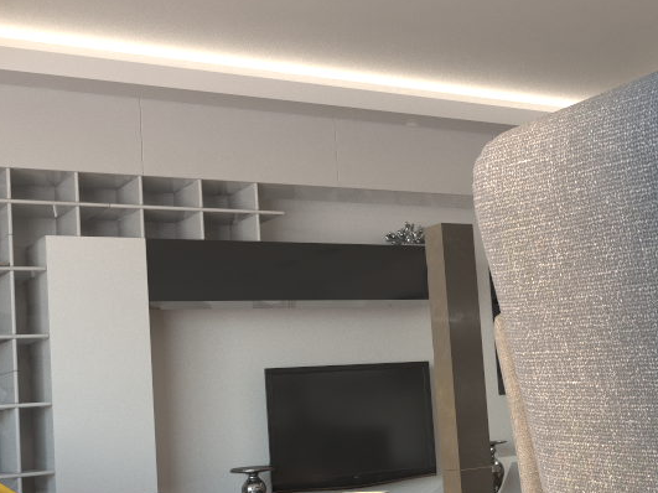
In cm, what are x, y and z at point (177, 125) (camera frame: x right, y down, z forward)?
(-77, -62, 577)

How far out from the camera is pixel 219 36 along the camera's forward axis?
5401mm

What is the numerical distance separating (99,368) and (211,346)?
0.85 meters

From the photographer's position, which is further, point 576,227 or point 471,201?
point 471,201

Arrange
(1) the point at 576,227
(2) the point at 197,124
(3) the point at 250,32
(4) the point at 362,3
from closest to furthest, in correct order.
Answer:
1. (1) the point at 576,227
2. (4) the point at 362,3
3. (3) the point at 250,32
4. (2) the point at 197,124

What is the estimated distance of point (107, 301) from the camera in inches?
214

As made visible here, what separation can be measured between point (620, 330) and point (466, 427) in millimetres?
2128

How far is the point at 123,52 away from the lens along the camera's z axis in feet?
18.3

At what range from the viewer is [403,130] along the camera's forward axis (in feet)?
21.2

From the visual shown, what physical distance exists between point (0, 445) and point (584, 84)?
384 cm

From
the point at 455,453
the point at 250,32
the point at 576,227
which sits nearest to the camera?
the point at 576,227

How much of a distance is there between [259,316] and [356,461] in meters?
1.00

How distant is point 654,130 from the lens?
15.4 inches

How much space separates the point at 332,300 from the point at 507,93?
172cm

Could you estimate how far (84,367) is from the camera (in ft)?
17.5

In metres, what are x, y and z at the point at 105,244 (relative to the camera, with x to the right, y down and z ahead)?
(-1.09, -0.01, 5.47)

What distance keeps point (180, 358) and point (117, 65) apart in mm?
1593

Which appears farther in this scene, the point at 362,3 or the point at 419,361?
the point at 419,361

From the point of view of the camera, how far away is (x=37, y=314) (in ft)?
17.9

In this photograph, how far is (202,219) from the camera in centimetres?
575

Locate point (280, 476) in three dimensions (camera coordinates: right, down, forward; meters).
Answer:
(-0.27, 1.27, 5.99)

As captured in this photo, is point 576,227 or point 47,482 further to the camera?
point 47,482

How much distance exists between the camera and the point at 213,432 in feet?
19.6
